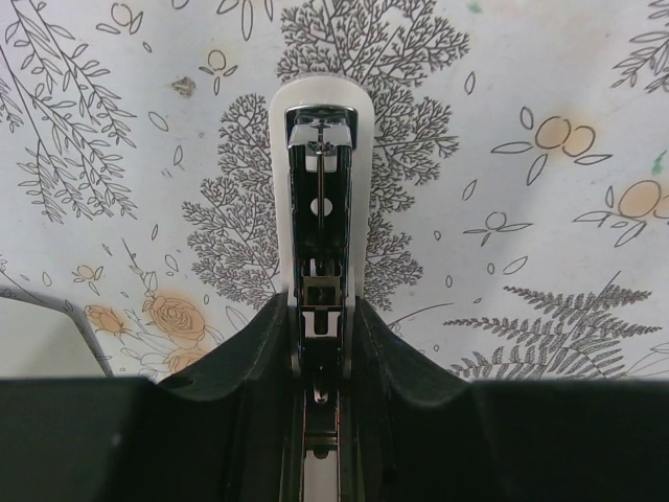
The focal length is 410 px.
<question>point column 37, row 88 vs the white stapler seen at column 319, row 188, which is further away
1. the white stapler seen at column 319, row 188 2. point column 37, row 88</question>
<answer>2</answer>
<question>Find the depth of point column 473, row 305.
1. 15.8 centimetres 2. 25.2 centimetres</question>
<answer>1</answer>
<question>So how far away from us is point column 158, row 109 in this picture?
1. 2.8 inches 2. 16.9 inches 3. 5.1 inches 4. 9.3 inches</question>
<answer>3</answer>
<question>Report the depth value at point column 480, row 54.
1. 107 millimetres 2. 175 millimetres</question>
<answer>1</answer>
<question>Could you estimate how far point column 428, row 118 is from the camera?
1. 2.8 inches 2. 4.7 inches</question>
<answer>2</answer>
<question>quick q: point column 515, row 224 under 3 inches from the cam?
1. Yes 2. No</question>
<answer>2</answer>
